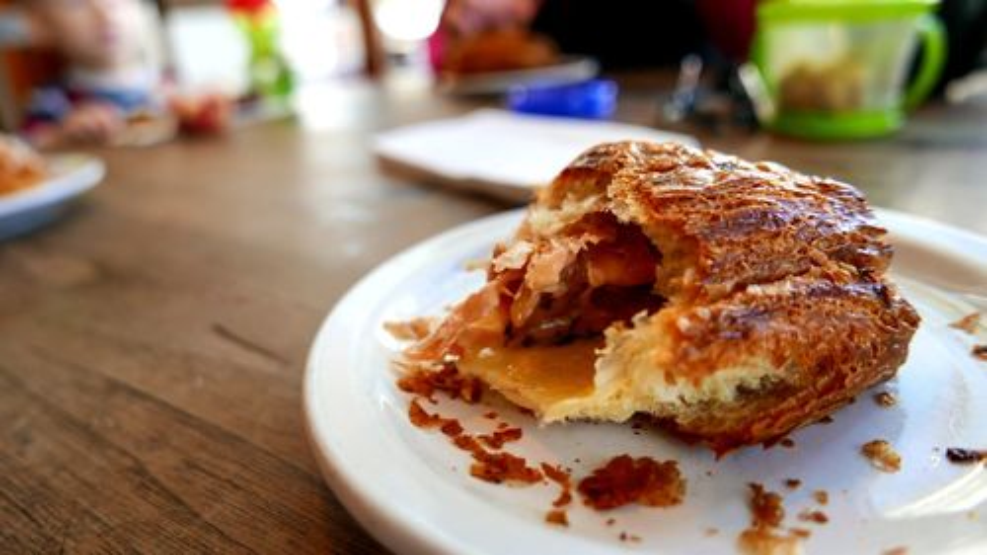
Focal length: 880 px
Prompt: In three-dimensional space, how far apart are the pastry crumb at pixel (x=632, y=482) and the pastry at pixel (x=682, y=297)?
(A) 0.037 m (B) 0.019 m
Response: A

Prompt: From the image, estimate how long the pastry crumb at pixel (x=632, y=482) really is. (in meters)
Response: 0.019 m

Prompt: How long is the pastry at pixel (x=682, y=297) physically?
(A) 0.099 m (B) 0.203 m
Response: A

